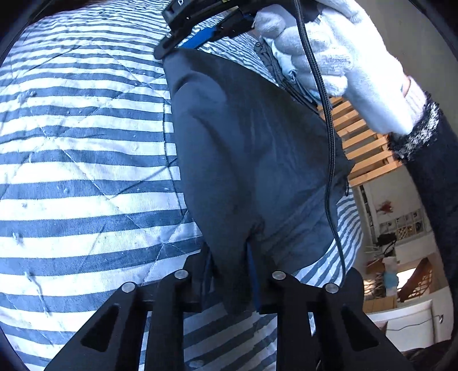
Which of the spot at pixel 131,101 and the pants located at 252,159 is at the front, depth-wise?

the spot at pixel 131,101

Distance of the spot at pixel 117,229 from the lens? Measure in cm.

8.7 centimeters

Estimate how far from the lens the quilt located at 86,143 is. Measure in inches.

3.2 inches

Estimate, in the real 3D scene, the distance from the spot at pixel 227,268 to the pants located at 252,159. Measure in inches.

3.9 inches

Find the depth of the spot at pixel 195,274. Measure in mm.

75 millimeters

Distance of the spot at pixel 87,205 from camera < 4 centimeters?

nope

